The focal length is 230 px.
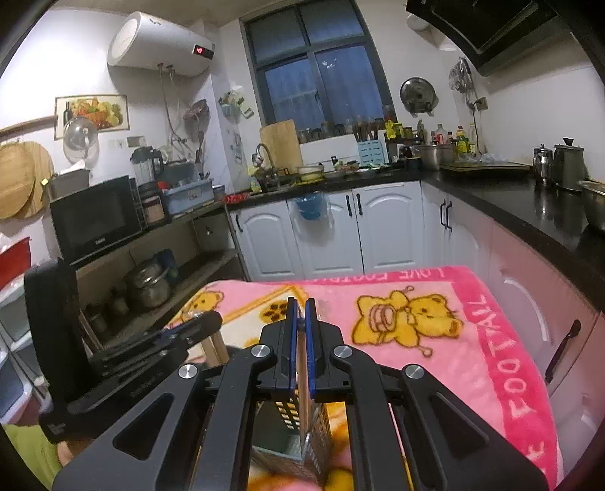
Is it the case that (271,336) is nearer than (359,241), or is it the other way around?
(271,336)

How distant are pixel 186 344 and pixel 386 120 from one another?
6.309ft

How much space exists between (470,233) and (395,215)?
69.3cm

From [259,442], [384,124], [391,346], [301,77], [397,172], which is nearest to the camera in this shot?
[259,442]

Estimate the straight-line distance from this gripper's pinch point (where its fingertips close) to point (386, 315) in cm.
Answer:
34.4

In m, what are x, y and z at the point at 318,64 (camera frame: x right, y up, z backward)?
(0.165, 1.631, -1.586)

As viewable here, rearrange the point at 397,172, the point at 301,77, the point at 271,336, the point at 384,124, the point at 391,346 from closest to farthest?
the point at 271,336 < the point at 391,346 < the point at 397,172 < the point at 384,124 < the point at 301,77

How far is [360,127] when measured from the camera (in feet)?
5.37

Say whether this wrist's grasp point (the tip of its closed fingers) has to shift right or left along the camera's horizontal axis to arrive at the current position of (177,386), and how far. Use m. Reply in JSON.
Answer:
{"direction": "left", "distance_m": 0.041}

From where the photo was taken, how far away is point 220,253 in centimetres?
160.6

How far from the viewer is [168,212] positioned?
1.08 m

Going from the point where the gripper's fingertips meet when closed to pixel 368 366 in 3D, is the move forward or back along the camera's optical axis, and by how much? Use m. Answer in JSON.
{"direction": "back", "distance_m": 0.058}

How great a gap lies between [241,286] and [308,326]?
62.0cm

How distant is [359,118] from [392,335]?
1803 mm

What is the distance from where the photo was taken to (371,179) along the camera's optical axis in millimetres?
1240

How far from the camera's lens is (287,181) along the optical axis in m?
1.84

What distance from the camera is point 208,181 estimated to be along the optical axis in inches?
55.76

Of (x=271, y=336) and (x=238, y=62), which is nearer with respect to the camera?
(x=271, y=336)

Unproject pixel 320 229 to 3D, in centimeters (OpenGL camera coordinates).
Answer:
(12.6, 11.8, -143.6)

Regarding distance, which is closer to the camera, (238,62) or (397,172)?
(397,172)

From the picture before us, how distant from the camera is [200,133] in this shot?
163.6cm

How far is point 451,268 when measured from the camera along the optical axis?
0.51 m

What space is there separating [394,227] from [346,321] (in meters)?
1.01

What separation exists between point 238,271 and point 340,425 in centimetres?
152.6

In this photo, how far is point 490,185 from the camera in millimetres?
537

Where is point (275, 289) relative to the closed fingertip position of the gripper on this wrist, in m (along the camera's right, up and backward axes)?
(-0.069, -0.077, -0.503)

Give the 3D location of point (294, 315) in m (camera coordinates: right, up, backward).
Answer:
(-0.003, -0.032, -0.108)
